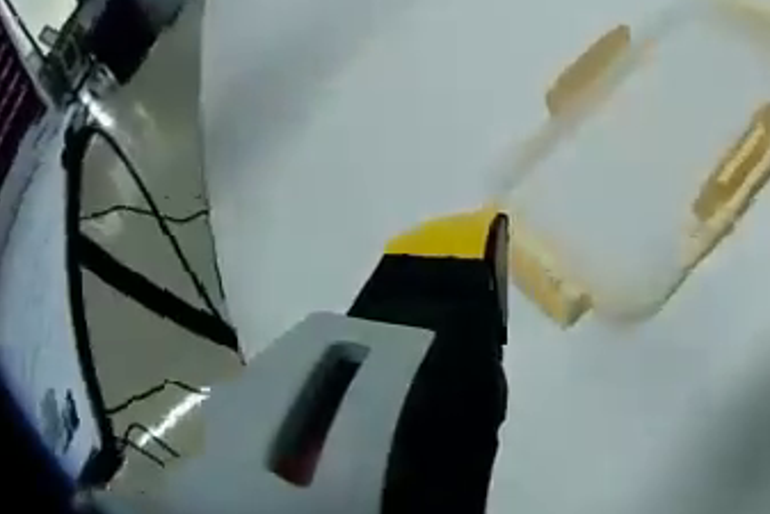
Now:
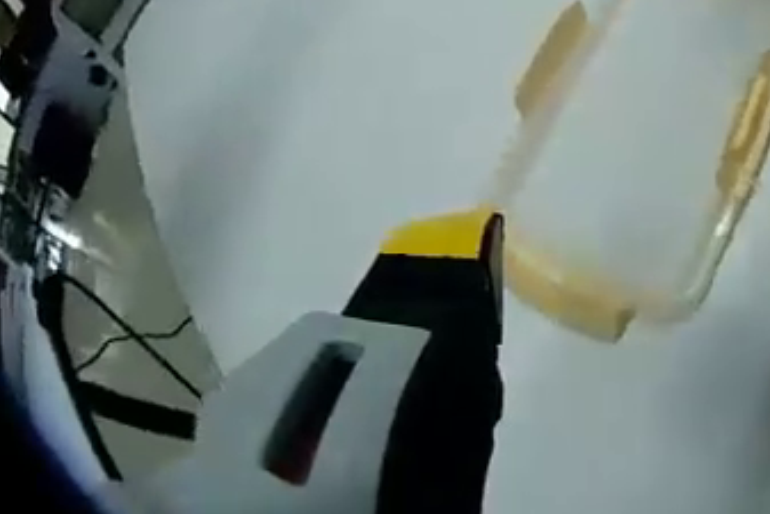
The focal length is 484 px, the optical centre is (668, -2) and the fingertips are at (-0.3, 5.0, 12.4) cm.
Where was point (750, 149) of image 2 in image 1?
[736, 190]
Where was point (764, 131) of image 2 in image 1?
[755, 176]
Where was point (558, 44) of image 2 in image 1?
[596, 59]
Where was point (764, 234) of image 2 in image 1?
[731, 266]
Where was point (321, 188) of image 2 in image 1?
[357, 142]
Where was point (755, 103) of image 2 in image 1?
[749, 149]
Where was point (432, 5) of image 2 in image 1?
[504, 0]
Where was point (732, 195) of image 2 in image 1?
[707, 225]
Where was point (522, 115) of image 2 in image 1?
[550, 114]
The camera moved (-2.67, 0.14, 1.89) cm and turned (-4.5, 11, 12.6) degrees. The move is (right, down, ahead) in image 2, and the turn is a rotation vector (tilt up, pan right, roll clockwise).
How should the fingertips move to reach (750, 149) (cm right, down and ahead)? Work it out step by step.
In image 1: (736, 190)
Lens distortion: small
Without the rotation = (736, 190) rotated by (4.5, -11, -12.6) degrees = (677, 136)
Shift in x = 677 - 750 = -73 px
Pixels from centre = 677 - 668 = 9 px
Depth = (focal length * move right - pixels from centre * move ahead) / shift = (484 * (-2.67) - 9 * 1.89) / (-73) = (-1292.28 - 17.01) / (-73) = -1309.29 / (-73) = 17.9 cm
Right of the camera ≈ 3.2 cm
Down from the camera ≈ 5.8 cm
From the fingertips = (right, down, depth) - fingertips = (3.2, 5.8, 17.9) - (-0.3, 5.0, 12.4) = (3.5, 0.8, 5.5) cm
Between the fingers? no
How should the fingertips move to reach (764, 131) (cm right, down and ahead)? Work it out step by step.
In image 1: (755, 176)
Lens distortion: small
Without the rotation = (755, 176) rotated by (4.5, -11, -12.6) degrees = (692, 119)
Shift in x = 692 - 764 = -72 px
Pixels from centre = 692 - 668 = 24 px
Depth = (focal length * move right - pixels from centre * move ahead) / shift = (484 * (-2.67) - 24 * 1.89) / (-72) = (-1292.28 - 45.36) / (-72) = -1337.64 / (-72) = 18.6 cm
Right of the camera ≈ 3.9 cm
Down from the camera ≈ 5.3 cm
From the fingertips = (right, down, depth) - fingertips = (3.9, 5.3, 18.6) - (-0.3, 5.0, 12.4) = (4.2, 0.3, 6.2) cm
Between the fingers? no
